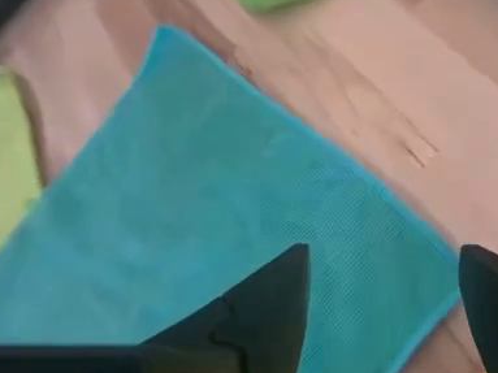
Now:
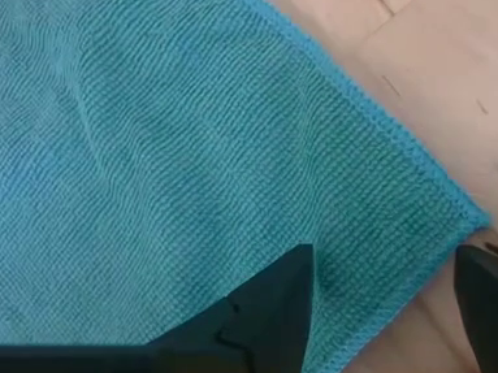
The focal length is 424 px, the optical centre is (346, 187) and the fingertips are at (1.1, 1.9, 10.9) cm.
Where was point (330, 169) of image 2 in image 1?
[392, 252]
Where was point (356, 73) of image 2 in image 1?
[404, 198]
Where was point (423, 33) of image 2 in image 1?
[440, 175]
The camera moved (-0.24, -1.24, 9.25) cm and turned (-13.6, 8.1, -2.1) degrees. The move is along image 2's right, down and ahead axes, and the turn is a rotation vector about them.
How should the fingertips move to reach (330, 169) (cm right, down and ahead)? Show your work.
Match in image 1: (392, 252)
Lens distortion: small
With the camera's turn undone = (392, 252) rotated by (13.6, -8.1, 2.1) degrees = (331, 151)
Disparity in y = 151 - 169 = -18 px
Pixels from centre = 151 - 187 = -36 px
Depth = (focal length × move down - pixels from centre × move ahead) / disparity = (424 × (-1.24) - (-36) × 9.25) / (-18) = (-525.76 - (-333)) / (-18) = -192.76 / (-18) = 10.7 cm
Right of the camera = (x - centre x) × depth / focal length = (330 - 346) × 10.7 / 424 = -0.4 cm
Down from the camera = (y - centre y) × depth / focal length = (169 - 187) × 10.7 / 424 = -0.5 cm
Offset = (right, down, depth) - fingertips = (-0.4, -0.5, 10.7) - (1.1, 1.9, 10.9) = (-1.5, -2.4, -0.2) cm
Between the fingers? no
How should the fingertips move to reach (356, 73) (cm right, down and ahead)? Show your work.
Match in image 1: (404, 198)
Lens distortion: small
With the camera's turn undone = (404, 198) rotated by (13.6, -8.1, 2.1) degrees = (345, 97)
Disparity in y = 97 - 73 = 24 px
Pixels from centre = 97 - 187 = -90 px
Depth = (focal length × move down - pixels from centre × move ahead) / disparity = (424 × (-1.24) - (-90) × 9.25) / 24 = (-525.76 - (-832.5)) / 24 = 306.74 / 24 = 12.8 cm
Right of the camera = (x - centre x) × depth / focal length = (356 - 346) × 12.8 / 424 = 0.3 cm
Down from the camera = (y - centre y) × depth / focal length = (73 - 187) × 12.8 / 424 = -3.4 cm
Offset = (right, down, depth) - fingertips = (0.3, -3.4, 12.8) - (1.1, 1.9, 10.9) = (-0.8, -5.3, 1.9) cm
Between the fingers? no
